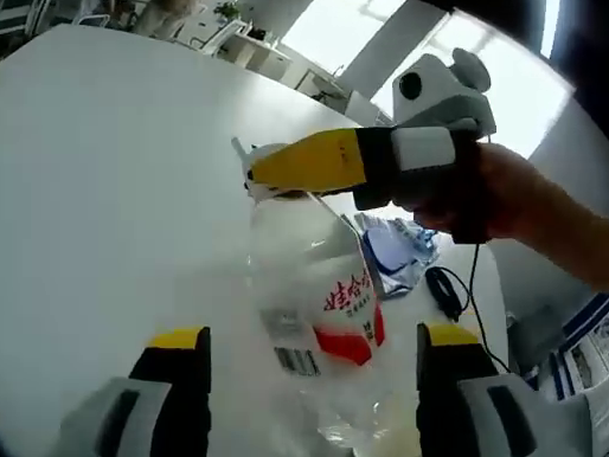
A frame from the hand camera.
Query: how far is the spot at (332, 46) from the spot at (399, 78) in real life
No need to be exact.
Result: 369 cm
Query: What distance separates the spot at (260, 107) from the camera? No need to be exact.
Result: 48 cm
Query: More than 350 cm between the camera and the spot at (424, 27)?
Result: no
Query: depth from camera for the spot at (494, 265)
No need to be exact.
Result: 113 cm
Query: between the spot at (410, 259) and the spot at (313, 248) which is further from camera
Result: the spot at (410, 259)
